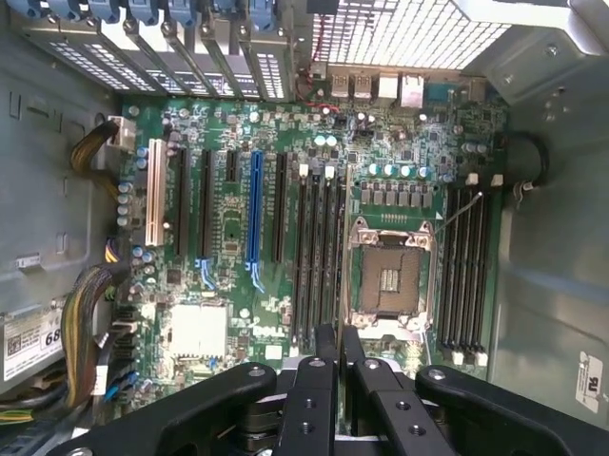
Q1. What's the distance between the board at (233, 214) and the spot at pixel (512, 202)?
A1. 0.226 m.

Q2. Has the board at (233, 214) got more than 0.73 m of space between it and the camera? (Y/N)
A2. N.

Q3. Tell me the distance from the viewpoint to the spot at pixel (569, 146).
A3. 0.237 m.

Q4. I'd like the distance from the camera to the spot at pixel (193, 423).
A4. 0.084 m.

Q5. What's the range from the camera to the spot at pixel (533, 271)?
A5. 0.270 m.

